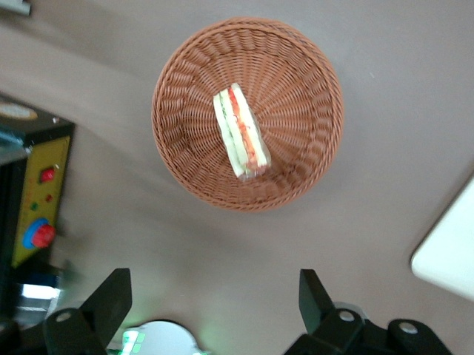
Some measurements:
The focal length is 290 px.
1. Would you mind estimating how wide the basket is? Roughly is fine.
0.29 m
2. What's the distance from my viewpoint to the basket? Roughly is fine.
0.46 m
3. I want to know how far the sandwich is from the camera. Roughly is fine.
0.41 m
